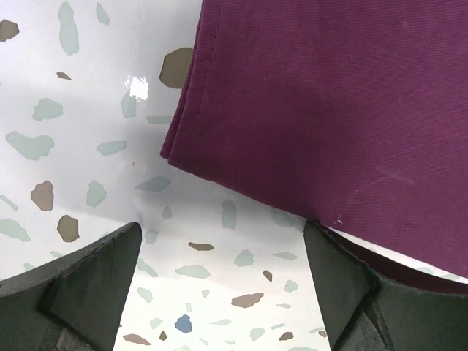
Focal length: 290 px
**Question:** Robot, how far forward along the gripper's pointing direction is the cloth near <322, 109> from your fingertips?
**Answer:** Projected onto the approach axis, the distance from the fingertips to the cloth near <322, 109> comes to 1.7cm.

**Question:** How far must I translate sideways so my jaws align with the cloth near <322, 109>?
**Answer:** The side offset from the fingertips to the cloth near <322, 109> works out to 4.3cm right.

